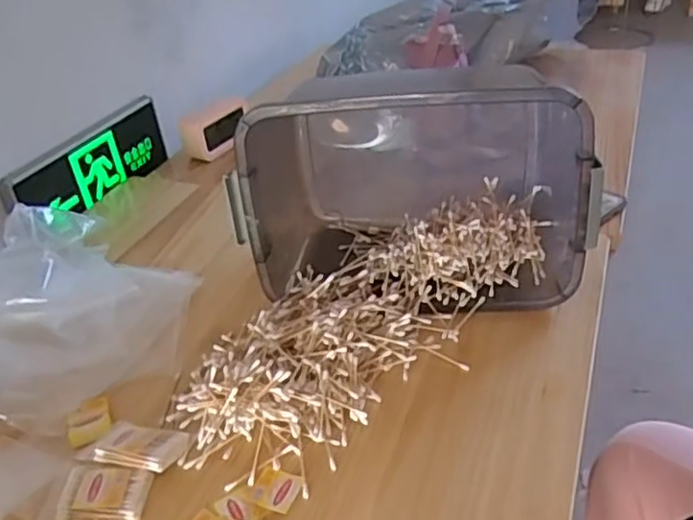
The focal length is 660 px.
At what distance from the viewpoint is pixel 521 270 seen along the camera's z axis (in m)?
0.778

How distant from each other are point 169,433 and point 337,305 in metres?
0.216

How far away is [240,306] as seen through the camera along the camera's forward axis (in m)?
0.836

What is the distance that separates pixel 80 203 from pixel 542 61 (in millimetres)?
984

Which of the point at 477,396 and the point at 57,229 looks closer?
the point at 477,396

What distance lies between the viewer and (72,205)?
104.7cm

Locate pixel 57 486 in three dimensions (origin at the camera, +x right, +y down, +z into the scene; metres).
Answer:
(-0.264, 0.207, 0.610)

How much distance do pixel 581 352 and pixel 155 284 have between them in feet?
1.681

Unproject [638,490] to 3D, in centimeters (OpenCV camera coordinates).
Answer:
(25.5, 20.1, 56.7)

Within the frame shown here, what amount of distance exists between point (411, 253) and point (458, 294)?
0.266 feet

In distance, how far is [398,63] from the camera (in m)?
1.292

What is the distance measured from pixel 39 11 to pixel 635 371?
59.25 inches

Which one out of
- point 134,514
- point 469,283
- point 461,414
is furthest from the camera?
point 469,283

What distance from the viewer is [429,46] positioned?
108.9 centimetres

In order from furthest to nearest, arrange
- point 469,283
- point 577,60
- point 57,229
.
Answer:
1. point 577,60
2. point 57,229
3. point 469,283

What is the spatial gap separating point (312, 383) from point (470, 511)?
197 millimetres

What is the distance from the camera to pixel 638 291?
146.2 centimetres

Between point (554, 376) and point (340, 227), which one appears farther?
point (340, 227)

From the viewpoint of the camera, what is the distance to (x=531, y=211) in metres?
0.867

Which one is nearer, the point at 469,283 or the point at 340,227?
the point at 469,283

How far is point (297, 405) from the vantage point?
0.647m

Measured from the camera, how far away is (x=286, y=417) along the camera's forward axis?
631 mm

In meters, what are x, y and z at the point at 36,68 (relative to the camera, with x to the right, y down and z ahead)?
(-0.744, -0.460, 1.605)
